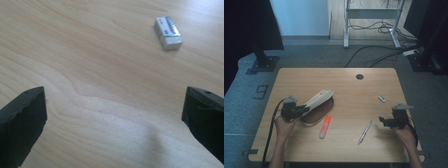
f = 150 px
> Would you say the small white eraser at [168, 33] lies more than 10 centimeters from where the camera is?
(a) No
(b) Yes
(b)
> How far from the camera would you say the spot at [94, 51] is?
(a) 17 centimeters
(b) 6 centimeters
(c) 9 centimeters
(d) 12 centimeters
(a)
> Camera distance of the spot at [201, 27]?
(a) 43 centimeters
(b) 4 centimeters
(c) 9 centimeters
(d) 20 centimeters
(d)
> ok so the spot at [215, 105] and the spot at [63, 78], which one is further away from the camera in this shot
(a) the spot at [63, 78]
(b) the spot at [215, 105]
(a)
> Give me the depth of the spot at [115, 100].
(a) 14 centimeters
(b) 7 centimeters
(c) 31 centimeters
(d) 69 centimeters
(a)
